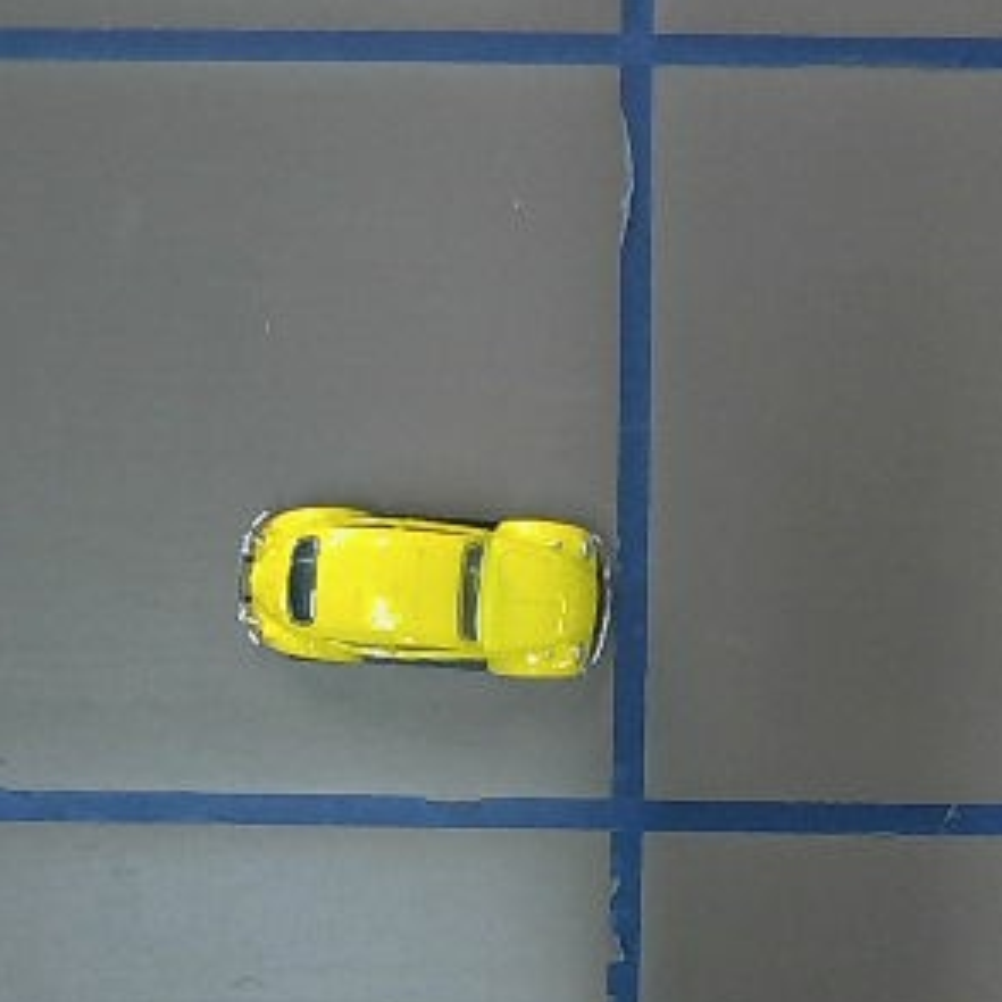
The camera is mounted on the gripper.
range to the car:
47 centimetres
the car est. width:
4 centimetres
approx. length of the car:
11 centimetres
